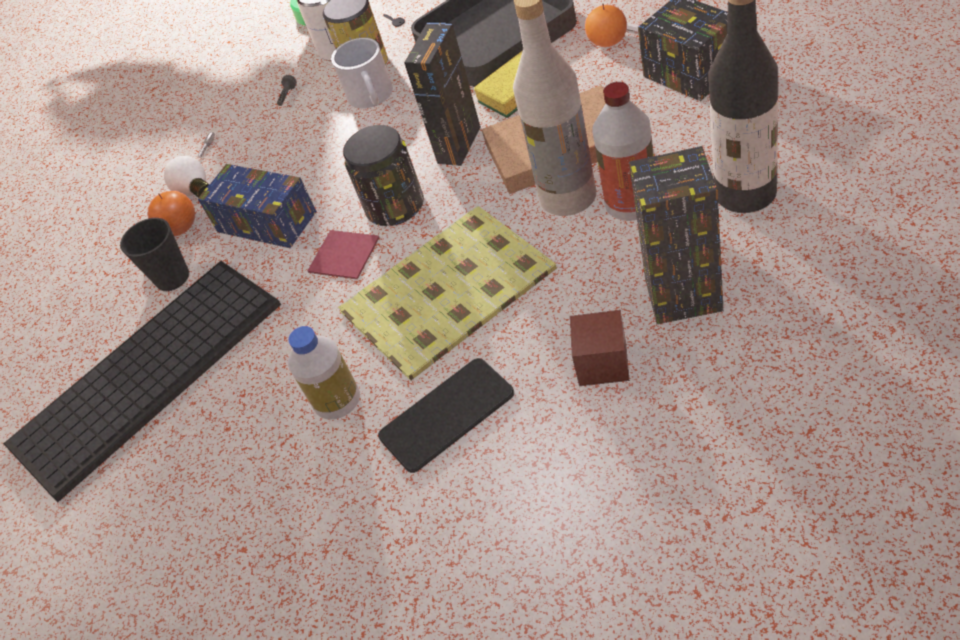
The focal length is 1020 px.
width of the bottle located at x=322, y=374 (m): 0.06
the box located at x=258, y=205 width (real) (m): 0.10
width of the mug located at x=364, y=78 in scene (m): 0.07
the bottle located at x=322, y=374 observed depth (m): 1.12
